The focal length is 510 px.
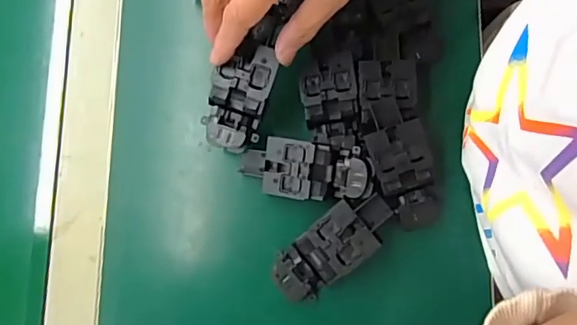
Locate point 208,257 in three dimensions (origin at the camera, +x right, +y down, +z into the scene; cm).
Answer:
(-11.4, 13.6, 75.4)

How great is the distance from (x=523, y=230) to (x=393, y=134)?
0.410ft

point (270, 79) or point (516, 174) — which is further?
point (270, 79)

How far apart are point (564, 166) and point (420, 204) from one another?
13.9cm

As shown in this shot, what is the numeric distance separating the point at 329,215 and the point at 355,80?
4.12 inches

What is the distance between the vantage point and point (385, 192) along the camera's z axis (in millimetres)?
383

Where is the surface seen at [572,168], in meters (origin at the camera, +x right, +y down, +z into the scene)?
(0.142, 0.003, 0.249)

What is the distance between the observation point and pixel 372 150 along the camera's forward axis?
378 millimetres

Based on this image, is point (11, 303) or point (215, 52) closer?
point (215, 52)

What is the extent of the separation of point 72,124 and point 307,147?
191 millimetres

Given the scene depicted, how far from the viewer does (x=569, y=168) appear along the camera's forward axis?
0.25 meters

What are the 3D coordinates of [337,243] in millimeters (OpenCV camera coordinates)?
(36, 59, 377)

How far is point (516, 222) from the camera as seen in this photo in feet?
0.97

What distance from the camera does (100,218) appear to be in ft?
1.36

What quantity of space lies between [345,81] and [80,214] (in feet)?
0.76

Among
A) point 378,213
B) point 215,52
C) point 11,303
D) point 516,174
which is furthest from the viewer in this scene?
point 11,303

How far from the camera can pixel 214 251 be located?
0.76 metres

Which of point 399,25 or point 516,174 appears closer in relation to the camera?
point 516,174

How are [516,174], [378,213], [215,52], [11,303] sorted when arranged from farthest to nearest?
[11,303] > [378,213] > [215,52] > [516,174]

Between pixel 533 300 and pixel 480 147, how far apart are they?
0.13 metres

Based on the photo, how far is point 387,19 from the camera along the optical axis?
0.40 metres

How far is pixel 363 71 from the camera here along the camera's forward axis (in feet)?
1.27

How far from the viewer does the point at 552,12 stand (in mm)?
264
